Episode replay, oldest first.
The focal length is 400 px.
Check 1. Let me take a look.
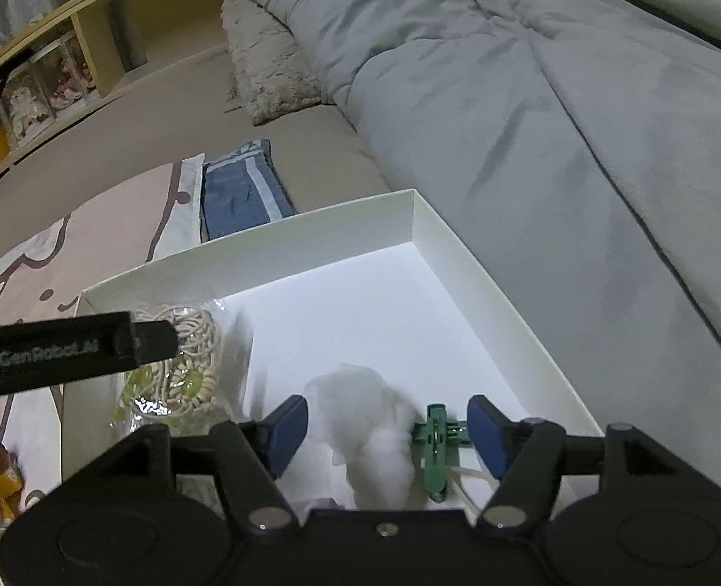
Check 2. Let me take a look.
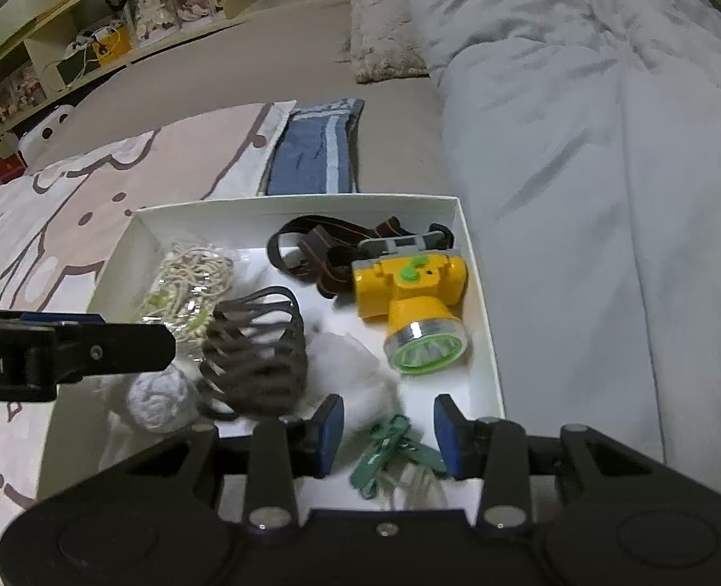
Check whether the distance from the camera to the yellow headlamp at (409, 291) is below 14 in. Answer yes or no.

Yes

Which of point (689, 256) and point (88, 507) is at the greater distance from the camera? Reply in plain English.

Of point (689, 256) and point (88, 507), the one sitting further away is point (689, 256).

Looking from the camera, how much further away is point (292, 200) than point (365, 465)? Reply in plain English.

The camera's distance to point (292, 200) is greater than its distance to point (365, 465) by 3.6 in.

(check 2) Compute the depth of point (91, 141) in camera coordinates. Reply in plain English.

From the lens, point (91, 141) is about 22.7 in away.

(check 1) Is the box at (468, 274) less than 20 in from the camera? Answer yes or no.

Yes

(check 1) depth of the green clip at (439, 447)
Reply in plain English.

The z-distance from the camera to the green clip at (439, 447) is 7.3 in.

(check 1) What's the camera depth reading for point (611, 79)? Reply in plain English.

Point (611, 79) sits 7.3 in from the camera.

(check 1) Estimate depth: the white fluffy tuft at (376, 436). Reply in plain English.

The camera is separated from the white fluffy tuft at (376, 436) by 7.2 in.

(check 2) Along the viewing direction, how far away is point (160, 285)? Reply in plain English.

Along the camera's viewing axis, point (160, 285) is 10.3 in out.

